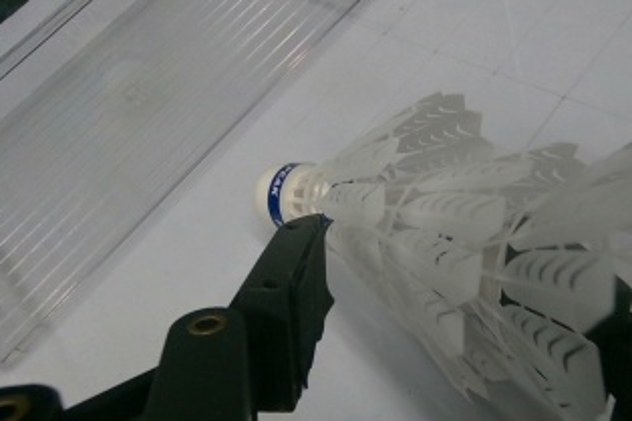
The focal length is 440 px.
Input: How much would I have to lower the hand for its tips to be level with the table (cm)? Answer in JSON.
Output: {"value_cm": 3}
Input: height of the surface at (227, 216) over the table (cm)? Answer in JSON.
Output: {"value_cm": 0}
